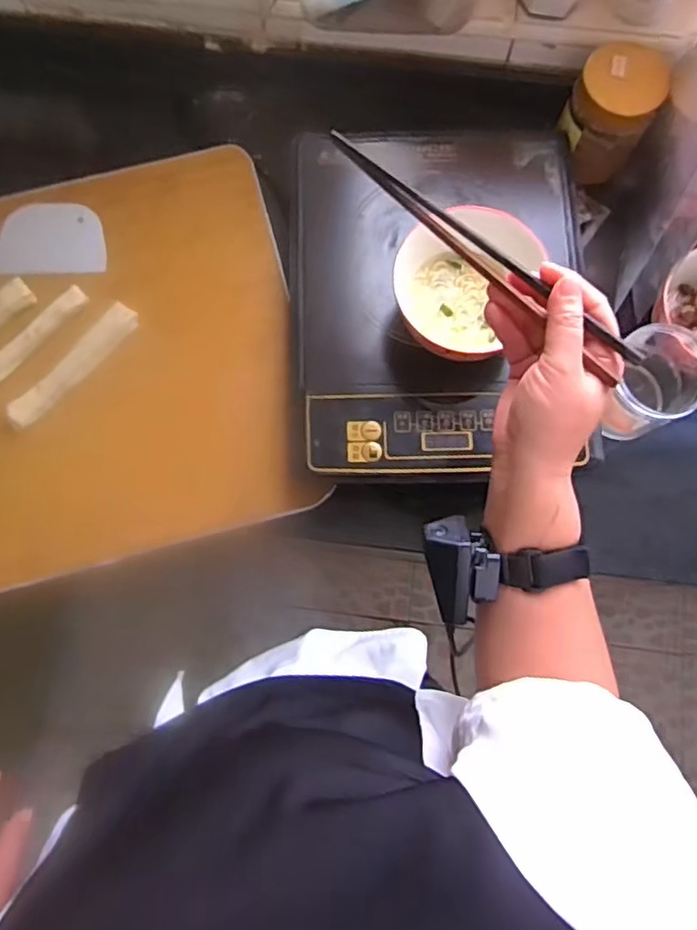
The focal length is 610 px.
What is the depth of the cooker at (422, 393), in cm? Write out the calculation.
Edge pixels: (441, 132), (441, 479)
Actual size ≈ 33.1 cm
Apparent size = 479 - 132 = 347 px
Depth = focal length · actual size / apparent size = 610 · 33.1 / 347 = 58.2 cm
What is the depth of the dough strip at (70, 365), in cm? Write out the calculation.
Edge pixels: (10, 425), (132, 310)
Actual size ≈ 16.3 cm
Apparent size = √((132 - 10)² + (425 - 310)²) = 168 px
Depth = focal length · actual size / apparent size = 610 · 16.3 / 168 = 59.2 cm
